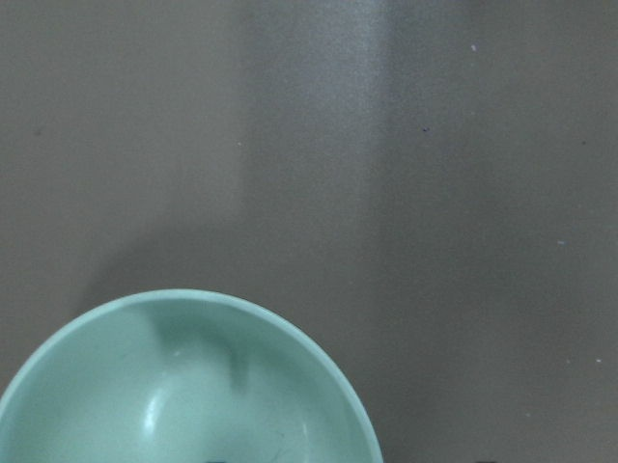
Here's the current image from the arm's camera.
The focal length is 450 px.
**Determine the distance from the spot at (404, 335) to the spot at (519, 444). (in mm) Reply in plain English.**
roughly 67 mm

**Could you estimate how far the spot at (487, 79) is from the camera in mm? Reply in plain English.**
202 mm, roughly.

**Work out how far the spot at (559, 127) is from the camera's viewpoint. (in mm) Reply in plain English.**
Its depth is about 198 mm.

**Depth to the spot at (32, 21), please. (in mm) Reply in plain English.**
Somewhere near 217 mm.

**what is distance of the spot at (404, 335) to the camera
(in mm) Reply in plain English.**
That's 196 mm.

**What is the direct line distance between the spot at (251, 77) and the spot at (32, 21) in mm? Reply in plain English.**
It comes to 113 mm.

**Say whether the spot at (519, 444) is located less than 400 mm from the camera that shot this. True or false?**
True

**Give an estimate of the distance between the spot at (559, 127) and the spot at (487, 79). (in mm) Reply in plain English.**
About 38 mm.

